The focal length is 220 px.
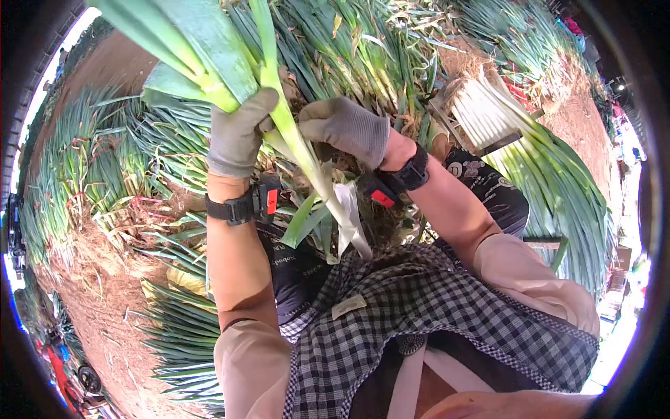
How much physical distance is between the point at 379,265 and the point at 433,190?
0.708 ft

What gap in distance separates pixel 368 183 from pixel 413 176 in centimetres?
6.1

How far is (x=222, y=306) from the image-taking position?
0.865ft

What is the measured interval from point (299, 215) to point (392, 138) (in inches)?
8.18

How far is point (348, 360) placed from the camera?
0.176m

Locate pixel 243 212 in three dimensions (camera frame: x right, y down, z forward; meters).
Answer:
(-0.108, 0.005, 0.257)

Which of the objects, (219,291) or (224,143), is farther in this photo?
(219,291)

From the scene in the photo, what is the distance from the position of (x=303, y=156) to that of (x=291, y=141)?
0.026m

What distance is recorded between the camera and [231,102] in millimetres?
189

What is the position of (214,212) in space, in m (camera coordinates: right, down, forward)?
(-0.148, 0.005, 0.249)

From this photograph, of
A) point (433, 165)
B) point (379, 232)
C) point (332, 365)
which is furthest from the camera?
point (379, 232)

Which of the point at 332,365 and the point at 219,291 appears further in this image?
the point at 219,291

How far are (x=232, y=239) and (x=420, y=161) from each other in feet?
0.846

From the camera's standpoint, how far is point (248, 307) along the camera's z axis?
0.925 feet

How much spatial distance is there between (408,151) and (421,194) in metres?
0.071

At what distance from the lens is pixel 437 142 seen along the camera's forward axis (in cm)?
71.9

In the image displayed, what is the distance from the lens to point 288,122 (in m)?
0.228

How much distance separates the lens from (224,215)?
0.815 ft

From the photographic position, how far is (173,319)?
707 millimetres

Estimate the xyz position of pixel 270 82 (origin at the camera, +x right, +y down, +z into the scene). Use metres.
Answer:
(-0.063, -0.135, 0.194)

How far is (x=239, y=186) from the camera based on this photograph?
0.827 ft

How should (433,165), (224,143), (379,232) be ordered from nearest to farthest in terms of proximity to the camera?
1. (224,143)
2. (433,165)
3. (379,232)

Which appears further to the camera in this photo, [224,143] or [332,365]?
[224,143]
